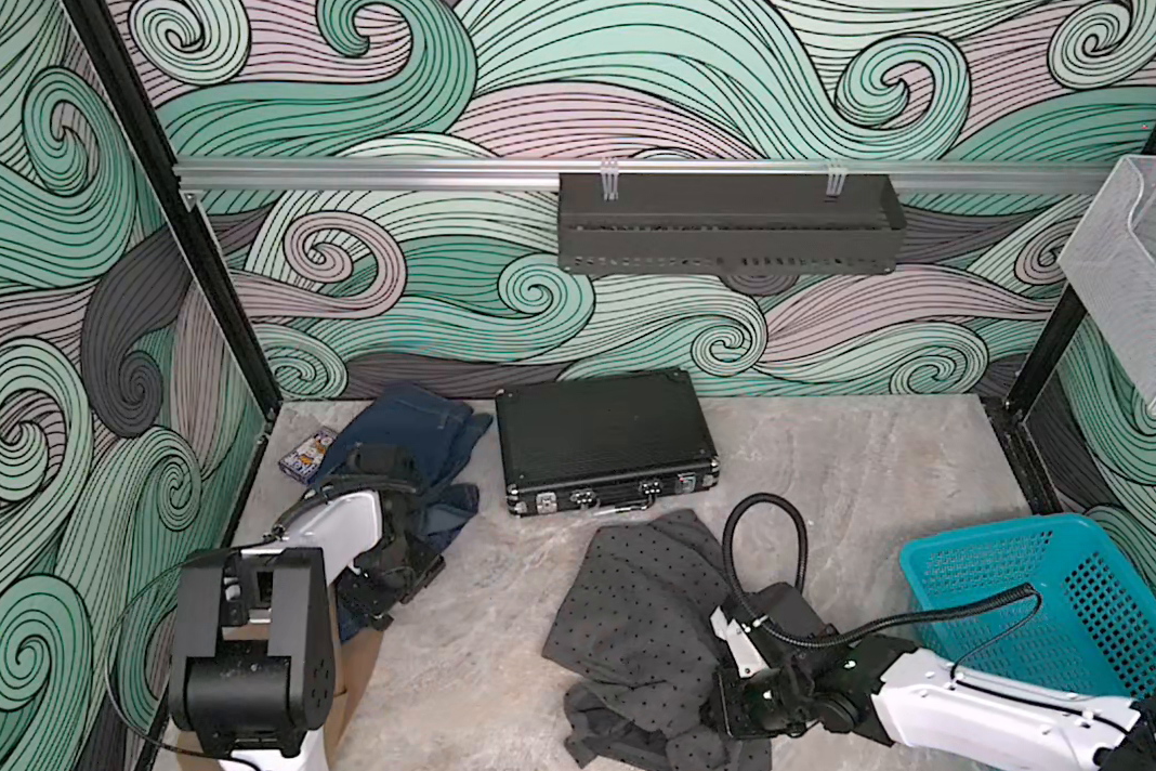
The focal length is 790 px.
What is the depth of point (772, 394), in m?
1.269
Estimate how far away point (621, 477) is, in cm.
105.7
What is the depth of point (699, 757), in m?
0.825
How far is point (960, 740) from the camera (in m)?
0.561
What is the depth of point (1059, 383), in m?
1.183
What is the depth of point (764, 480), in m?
1.143
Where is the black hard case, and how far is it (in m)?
(600, 439), 1.129 m
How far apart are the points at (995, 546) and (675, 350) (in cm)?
52.8
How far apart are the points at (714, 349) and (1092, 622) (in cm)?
62.0
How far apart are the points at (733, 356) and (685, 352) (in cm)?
7.5
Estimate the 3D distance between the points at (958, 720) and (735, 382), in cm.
76.2
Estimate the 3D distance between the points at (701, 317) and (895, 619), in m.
0.618
